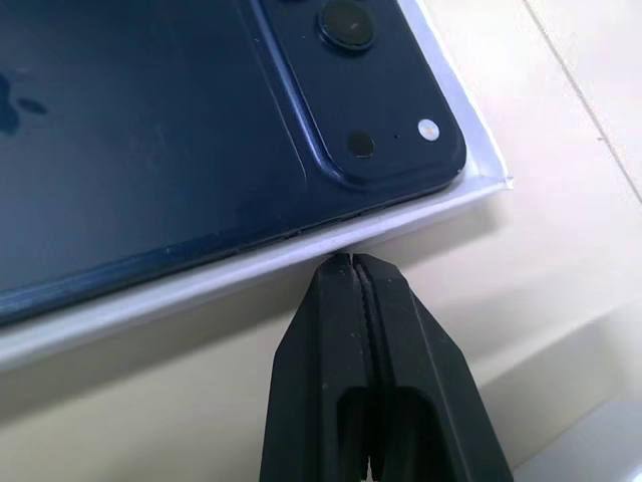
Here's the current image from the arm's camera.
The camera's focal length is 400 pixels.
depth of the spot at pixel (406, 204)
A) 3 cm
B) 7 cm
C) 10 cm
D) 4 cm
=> C
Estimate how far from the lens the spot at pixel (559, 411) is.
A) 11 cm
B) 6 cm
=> A
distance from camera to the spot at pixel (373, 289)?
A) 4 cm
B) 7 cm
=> B
